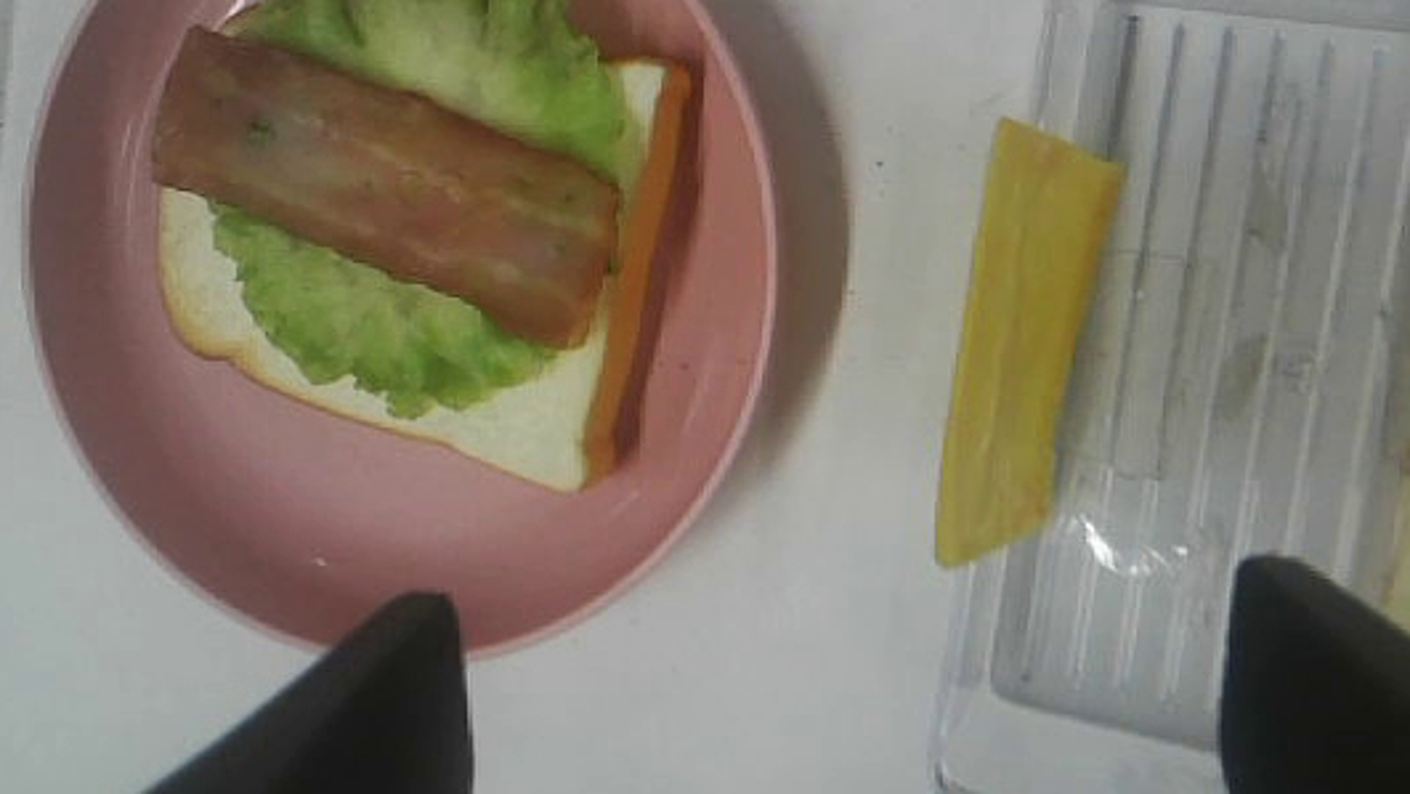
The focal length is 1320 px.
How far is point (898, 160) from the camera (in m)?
0.34
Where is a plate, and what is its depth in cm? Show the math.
Pixel: (298, 513)
Edge pixels: (30, 237), (774, 237)
Size in the image = 774 − 30 = 744 px
True size ≈ 20.2 cm
Depth = focal length × true size / size in the image = 1320 × 20.2 / 744 = 35.8 cm
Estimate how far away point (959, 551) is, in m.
0.26
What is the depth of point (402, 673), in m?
0.10
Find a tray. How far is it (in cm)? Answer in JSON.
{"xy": [1289, 57], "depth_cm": 31.5}
